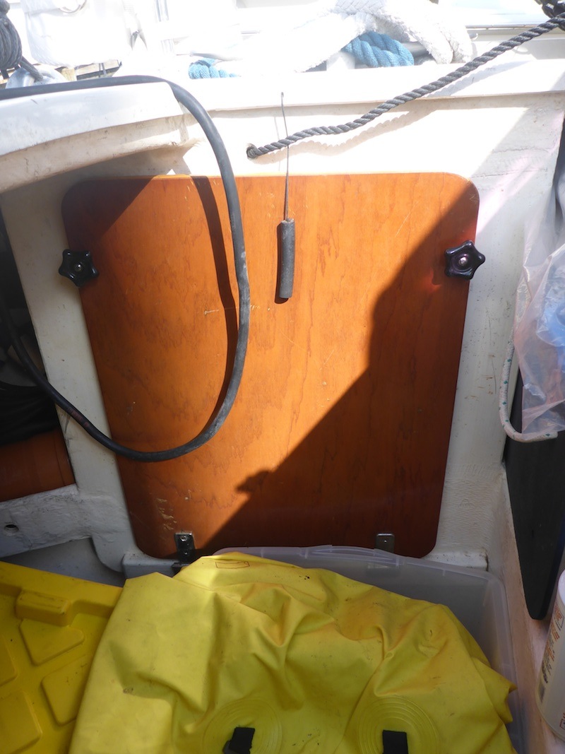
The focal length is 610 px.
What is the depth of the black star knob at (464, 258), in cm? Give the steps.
Edge pixels: (444, 260), (485, 260)
Physical size: about 4.6 cm
Size in the image = 485 - 444 = 41 px
Depth = focal length * physical size / size in the image = 610 * 4.6 / 41 = 68.4 cm
